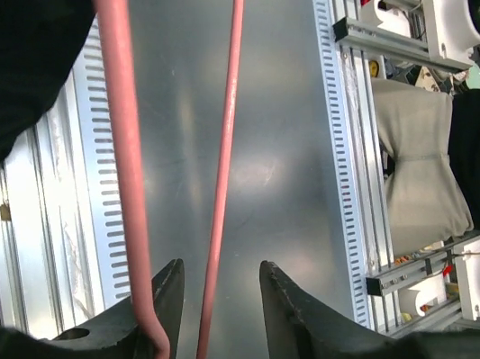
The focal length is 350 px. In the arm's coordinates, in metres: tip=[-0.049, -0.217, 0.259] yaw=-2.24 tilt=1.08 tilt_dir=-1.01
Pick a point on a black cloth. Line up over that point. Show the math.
Black cloth: pixel (8, 51)
Spot straight below the gripper: (97, 260)
Error right in the picture ≈ -0.090 m
Error up in the picture ≈ 0.157 m
Picture right, in the arm's axes = (cos(yaw), sin(yaw)) = (cos(-2.24), sin(-2.24)) = (-0.620, -0.784)
Picture up, in the arm's axes = (-sin(yaw), cos(yaw)) = (0.784, -0.620)
Move = error right · picture right + error up · picture up = -0.090 · (-0.620, -0.784) + 0.157 · (0.784, -0.620) = (0.179, -0.027) m
New position = tip + move = (-0.049, -0.217) + (0.179, -0.027) = (0.130, -0.244) m
Distance to move = √(0.179² + (-0.027)²) = 0.181 m
Already lined up (within 0.02 m)? 0.181 ≥ 0.02, so no
